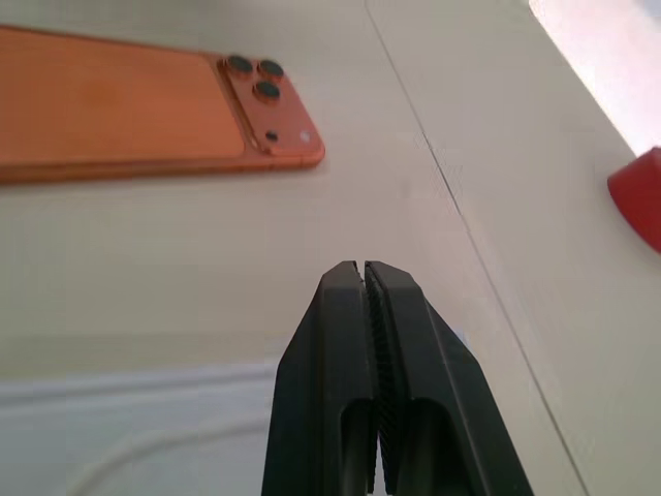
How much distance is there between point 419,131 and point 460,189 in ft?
0.175

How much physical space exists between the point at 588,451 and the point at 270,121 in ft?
0.759

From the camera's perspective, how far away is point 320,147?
221mm

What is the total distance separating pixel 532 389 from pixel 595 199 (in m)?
0.240

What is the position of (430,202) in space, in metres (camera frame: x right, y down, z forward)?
(0.066, -0.029, 0.255)

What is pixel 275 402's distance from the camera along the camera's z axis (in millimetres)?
62

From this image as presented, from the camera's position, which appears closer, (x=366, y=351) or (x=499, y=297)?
(x=366, y=351)

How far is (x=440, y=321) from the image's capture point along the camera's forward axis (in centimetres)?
7.2

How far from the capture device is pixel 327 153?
0.237 metres

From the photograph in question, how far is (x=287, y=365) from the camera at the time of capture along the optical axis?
67mm

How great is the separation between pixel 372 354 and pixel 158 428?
90mm

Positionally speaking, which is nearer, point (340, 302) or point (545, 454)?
point (340, 302)

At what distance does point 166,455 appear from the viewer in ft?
0.399

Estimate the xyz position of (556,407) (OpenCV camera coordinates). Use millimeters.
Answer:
(119, 82, 207)

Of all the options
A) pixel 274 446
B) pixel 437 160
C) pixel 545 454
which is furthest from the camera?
pixel 437 160

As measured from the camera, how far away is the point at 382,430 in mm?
64

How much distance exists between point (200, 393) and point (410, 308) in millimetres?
90

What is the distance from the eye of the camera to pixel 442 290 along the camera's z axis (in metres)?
0.218

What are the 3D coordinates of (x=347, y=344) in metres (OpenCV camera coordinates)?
(0.004, 0.016, 0.066)

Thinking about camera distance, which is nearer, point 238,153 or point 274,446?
point 274,446

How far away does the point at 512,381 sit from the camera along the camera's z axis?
204 mm

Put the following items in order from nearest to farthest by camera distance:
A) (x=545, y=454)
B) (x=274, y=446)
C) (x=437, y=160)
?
(x=274, y=446), (x=545, y=454), (x=437, y=160)

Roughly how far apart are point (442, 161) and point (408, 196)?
0.060 meters
